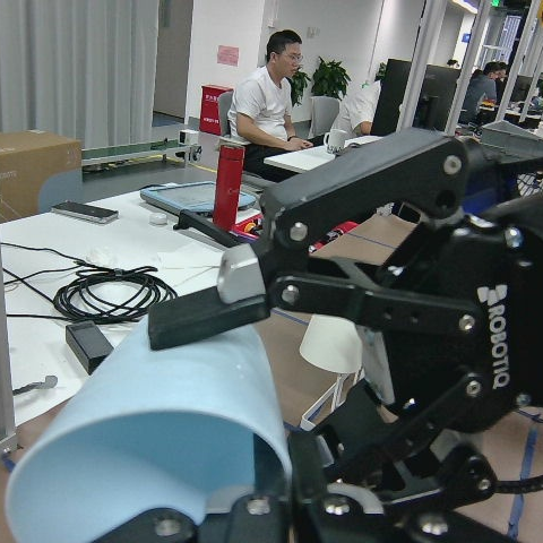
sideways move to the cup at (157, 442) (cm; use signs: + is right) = -4.5
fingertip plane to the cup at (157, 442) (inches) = 1.0
